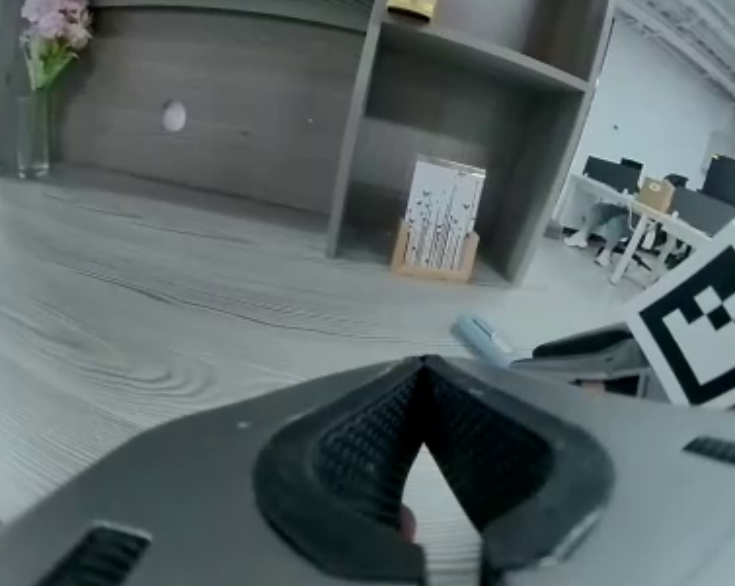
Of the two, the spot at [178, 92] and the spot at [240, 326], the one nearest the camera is the spot at [240, 326].
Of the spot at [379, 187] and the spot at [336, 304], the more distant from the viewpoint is the spot at [379, 187].
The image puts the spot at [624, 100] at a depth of 203 cm.
